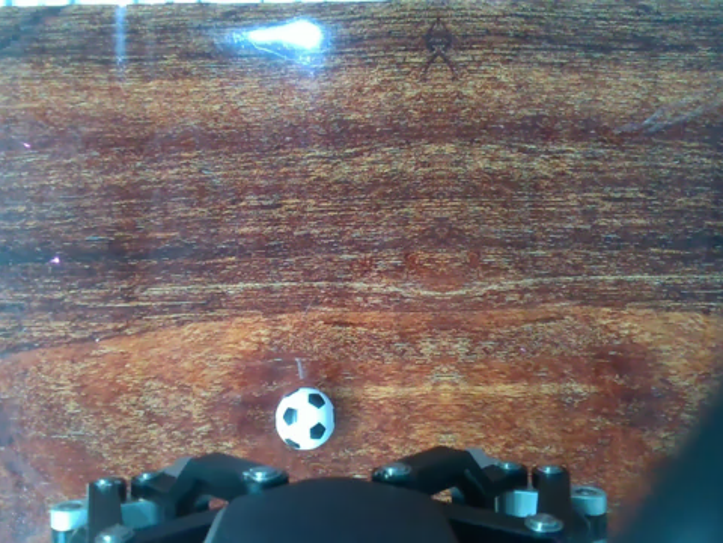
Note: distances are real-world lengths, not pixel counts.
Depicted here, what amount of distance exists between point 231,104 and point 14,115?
0.133 metres

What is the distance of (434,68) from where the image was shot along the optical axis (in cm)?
42.7

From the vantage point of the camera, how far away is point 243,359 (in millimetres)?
422

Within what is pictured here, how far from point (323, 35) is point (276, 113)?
57 millimetres

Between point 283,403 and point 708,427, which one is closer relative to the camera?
point 283,403

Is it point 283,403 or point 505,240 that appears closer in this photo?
point 283,403

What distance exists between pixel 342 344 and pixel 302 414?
54 millimetres

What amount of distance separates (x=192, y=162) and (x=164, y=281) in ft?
0.249

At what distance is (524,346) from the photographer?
1.411 ft

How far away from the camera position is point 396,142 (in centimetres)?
42.6

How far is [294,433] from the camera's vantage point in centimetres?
39.1

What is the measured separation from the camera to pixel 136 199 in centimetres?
41.8

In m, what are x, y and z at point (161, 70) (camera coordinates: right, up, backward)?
(-0.124, 0.125, -0.418)

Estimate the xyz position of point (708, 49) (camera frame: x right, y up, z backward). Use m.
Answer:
(0.219, 0.140, -0.436)

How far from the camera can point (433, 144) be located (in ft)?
1.401

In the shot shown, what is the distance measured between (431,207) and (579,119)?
4.25 inches

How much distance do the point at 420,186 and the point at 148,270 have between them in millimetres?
178

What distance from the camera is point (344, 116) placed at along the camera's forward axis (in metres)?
0.424

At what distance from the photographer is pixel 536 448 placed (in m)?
0.431

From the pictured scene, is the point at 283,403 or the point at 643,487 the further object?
the point at 643,487

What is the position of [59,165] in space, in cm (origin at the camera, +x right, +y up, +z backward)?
(-18.6, 6.5, -41.5)
